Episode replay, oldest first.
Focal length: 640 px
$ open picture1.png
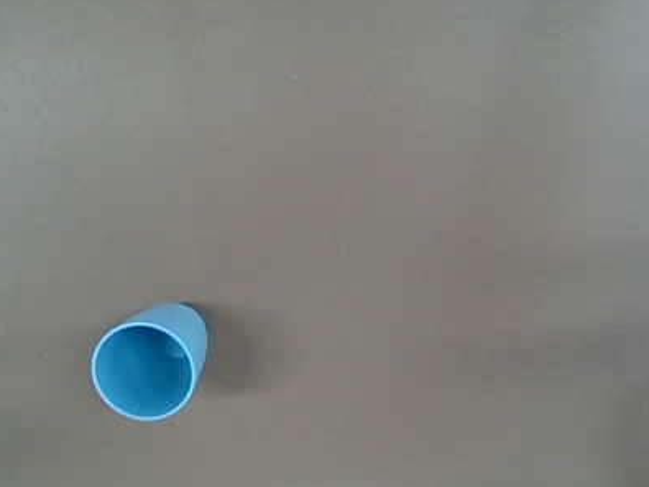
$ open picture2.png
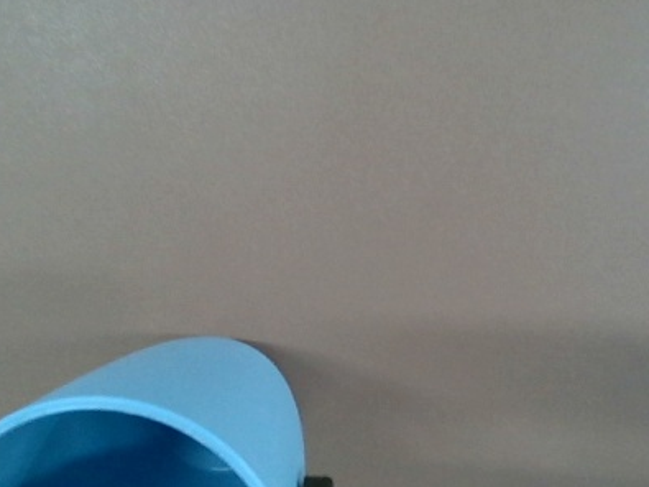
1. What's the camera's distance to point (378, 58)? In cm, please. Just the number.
21.3
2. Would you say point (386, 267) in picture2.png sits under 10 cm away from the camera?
nope
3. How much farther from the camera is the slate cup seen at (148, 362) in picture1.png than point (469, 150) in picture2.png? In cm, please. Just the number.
33.2
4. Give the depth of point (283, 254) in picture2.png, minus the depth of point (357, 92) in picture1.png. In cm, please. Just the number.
-32.0
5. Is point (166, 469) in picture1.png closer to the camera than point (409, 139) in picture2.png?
nope
